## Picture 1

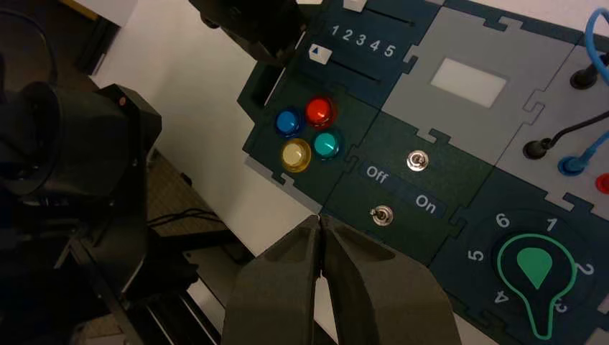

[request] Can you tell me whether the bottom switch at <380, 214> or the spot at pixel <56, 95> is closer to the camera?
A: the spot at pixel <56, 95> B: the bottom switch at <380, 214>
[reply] B: the bottom switch at <380, 214>
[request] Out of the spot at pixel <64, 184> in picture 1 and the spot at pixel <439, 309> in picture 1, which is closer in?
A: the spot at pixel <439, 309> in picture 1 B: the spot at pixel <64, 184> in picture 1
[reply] A: the spot at pixel <439, 309> in picture 1
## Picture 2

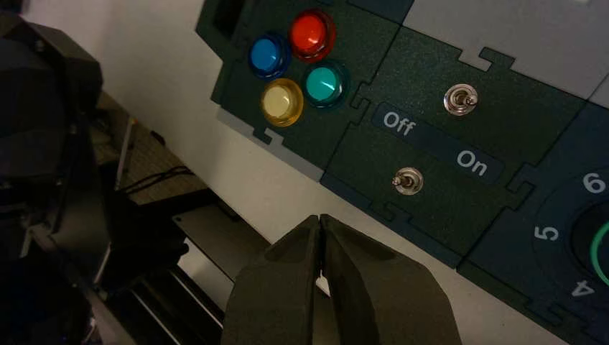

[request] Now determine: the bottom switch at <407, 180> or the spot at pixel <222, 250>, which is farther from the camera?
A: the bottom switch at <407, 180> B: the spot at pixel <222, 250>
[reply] B: the spot at pixel <222, 250>
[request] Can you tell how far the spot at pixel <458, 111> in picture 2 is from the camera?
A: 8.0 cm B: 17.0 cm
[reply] B: 17.0 cm
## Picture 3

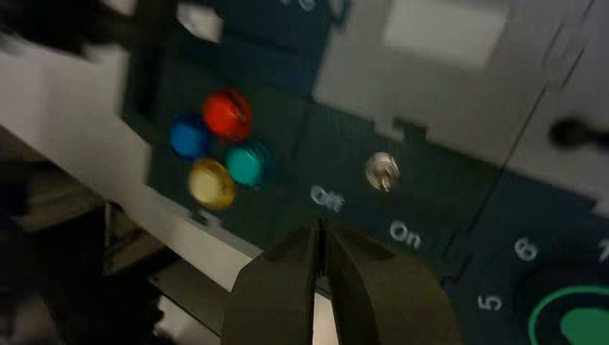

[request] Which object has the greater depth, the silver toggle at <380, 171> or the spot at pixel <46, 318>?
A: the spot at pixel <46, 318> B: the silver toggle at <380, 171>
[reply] A: the spot at pixel <46, 318>
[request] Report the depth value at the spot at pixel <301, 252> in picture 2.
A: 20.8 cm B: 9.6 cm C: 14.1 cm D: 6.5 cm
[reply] B: 9.6 cm
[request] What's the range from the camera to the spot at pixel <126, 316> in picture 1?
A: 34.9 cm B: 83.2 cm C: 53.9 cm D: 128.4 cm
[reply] A: 34.9 cm
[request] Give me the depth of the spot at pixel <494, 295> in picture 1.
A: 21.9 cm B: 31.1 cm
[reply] A: 21.9 cm
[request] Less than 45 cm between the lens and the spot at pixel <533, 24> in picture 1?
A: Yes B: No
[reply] A: Yes
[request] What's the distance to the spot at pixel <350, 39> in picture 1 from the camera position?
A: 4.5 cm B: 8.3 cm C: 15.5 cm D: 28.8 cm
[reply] D: 28.8 cm
